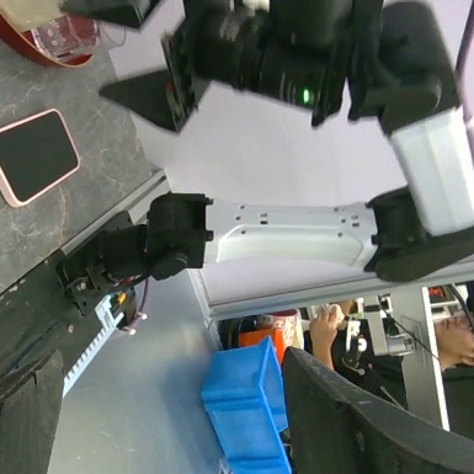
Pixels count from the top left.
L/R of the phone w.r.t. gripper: left
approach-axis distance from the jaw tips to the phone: 358 mm
